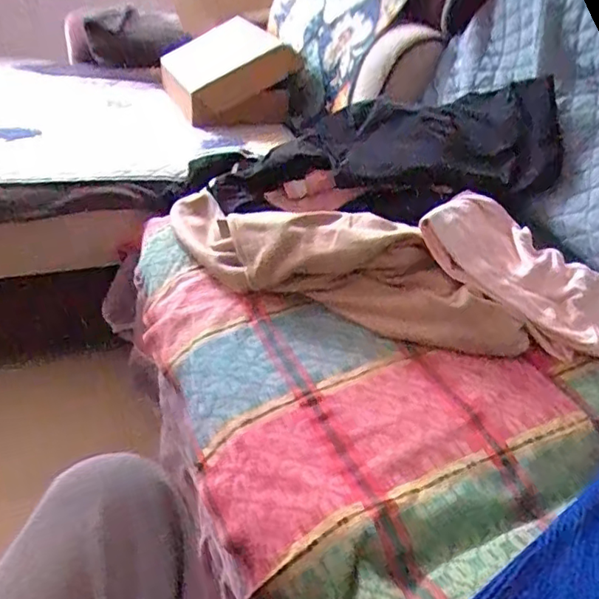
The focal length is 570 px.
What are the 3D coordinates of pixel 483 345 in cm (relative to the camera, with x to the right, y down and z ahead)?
(23.7, 5.9, 73.2)

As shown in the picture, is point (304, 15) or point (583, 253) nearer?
point (583, 253)

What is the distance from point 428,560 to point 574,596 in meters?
0.129

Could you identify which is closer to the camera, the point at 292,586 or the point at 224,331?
the point at 292,586

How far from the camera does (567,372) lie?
718 millimetres

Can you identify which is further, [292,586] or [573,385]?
[573,385]

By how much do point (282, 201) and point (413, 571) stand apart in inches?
25.62

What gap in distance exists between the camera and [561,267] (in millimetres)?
829

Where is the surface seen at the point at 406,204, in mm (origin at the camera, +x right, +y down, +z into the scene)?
(186, -164, 982)

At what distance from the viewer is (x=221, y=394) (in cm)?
71.2

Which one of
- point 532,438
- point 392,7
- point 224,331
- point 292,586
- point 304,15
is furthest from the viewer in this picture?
point 304,15

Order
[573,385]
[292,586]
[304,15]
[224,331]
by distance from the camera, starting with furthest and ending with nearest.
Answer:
[304,15] > [224,331] > [573,385] > [292,586]

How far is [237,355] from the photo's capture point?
0.743 meters

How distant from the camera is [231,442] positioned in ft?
2.170

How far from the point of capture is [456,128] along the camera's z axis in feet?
3.196

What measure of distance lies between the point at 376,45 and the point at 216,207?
0.539 m

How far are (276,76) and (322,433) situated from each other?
3.447 ft

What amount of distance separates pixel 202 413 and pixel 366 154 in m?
0.522

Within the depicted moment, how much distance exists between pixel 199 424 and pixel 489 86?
2.606 ft

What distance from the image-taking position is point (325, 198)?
100.6 centimetres

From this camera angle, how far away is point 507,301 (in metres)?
0.759

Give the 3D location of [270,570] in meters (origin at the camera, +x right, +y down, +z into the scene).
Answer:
(-0.028, 0.263, 0.554)

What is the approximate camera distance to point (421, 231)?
30.26 inches
